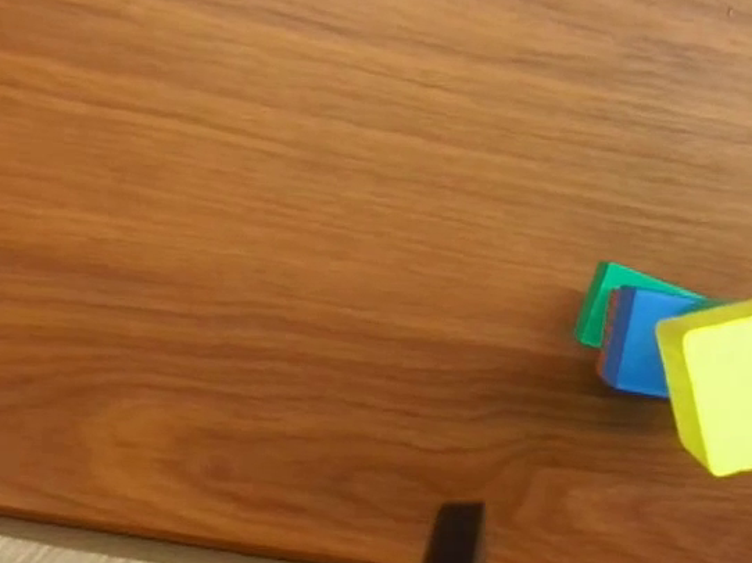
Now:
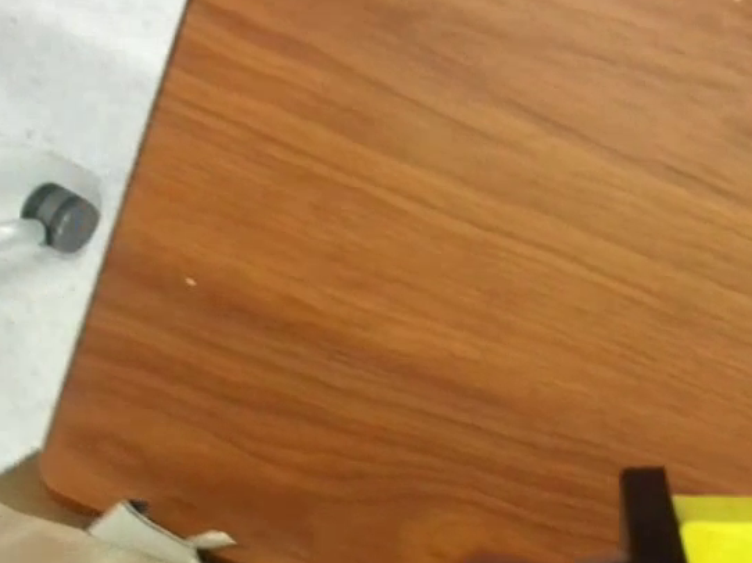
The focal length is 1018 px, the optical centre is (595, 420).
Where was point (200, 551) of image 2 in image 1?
out of view
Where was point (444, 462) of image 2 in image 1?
[112, 350]
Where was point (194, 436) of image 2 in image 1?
out of view
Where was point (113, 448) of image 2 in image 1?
out of view
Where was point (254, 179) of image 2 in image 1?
out of view
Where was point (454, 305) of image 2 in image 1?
[84, 188]
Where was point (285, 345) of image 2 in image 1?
out of view
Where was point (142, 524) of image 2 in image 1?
out of view
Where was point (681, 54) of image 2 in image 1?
out of view
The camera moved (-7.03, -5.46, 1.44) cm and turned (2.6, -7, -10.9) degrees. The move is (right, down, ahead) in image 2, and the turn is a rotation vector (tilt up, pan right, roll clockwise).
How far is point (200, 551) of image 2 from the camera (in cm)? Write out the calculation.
In image 1: out of view, so can't triangulate
Depth ≈ 40.0 cm
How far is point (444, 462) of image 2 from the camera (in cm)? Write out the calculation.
In image 1: (112, 350)
Lens distortion: small
Without the rotation = (112, 350) rotated by (-2.6, 7, 10.9) degrees = (274, 324)
Shift in x = 274 - 444 = -170 px
Pixels from centre = 274 - 595 = -321 px
Depth = (focal length · move right - pixels from centre · move ahead) / shift = (1018 · (-7.03) - (-321) · 1.44) / (-170) = (-7156.54 - (-462.24)) / (-170) = -6694.3 / (-170) = 39.4 cm
